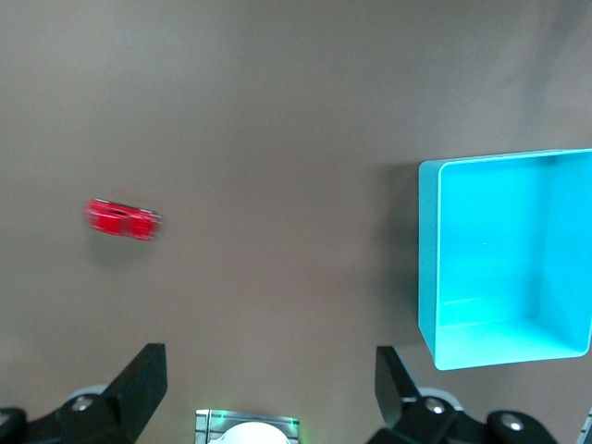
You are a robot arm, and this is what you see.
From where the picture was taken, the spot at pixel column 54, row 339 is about 0.625 m away.
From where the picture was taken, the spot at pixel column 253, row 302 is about 0.617 m away.
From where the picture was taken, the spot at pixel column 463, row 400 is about 0.667 m away.
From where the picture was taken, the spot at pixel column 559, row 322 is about 0.582 m away.
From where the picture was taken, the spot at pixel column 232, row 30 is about 0.512 m away.
